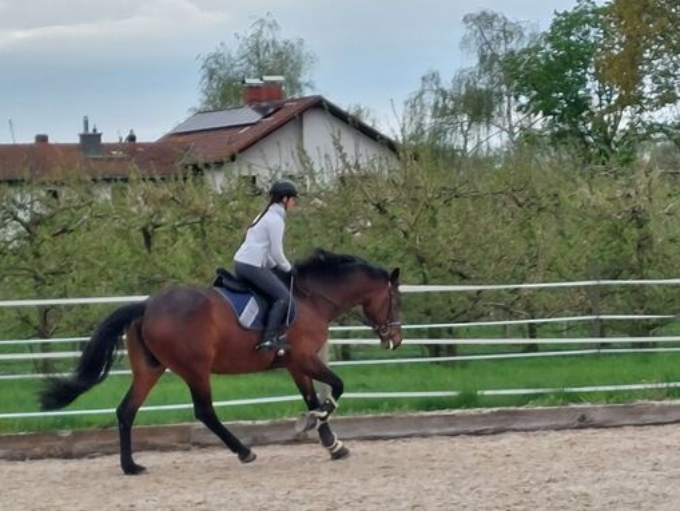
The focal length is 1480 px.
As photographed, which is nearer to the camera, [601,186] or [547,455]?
[547,455]

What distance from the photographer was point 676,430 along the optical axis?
12980mm

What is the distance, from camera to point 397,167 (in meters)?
20.7

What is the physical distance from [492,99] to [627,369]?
165 feet

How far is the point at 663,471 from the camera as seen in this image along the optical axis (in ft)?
34.2

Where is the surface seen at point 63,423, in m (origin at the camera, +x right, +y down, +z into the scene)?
(-2.51, 1.52, 13.47)

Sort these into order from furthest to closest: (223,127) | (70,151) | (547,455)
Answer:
(223,127) > (70,151) > (547,455)

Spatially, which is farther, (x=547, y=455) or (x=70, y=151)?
(x=70, y=151)

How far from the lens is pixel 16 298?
62.3ft

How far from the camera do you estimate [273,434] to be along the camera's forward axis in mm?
12852

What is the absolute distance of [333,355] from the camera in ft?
66.3

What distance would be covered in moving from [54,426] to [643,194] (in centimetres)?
1077

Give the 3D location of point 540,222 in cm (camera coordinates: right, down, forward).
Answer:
(284, -46, 2103)

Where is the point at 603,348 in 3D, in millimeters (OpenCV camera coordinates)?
(3451, 1217, 19481)

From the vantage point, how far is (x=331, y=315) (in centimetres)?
1211

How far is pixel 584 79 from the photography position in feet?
186

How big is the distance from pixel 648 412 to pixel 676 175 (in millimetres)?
10738

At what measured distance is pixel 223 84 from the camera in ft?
237

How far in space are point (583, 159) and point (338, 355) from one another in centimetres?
738

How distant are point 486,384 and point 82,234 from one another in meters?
6.33

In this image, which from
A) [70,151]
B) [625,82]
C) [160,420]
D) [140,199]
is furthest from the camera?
[625,82]

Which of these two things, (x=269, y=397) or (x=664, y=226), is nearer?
(x=269, y=397)

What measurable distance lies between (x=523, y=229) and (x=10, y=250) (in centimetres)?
710
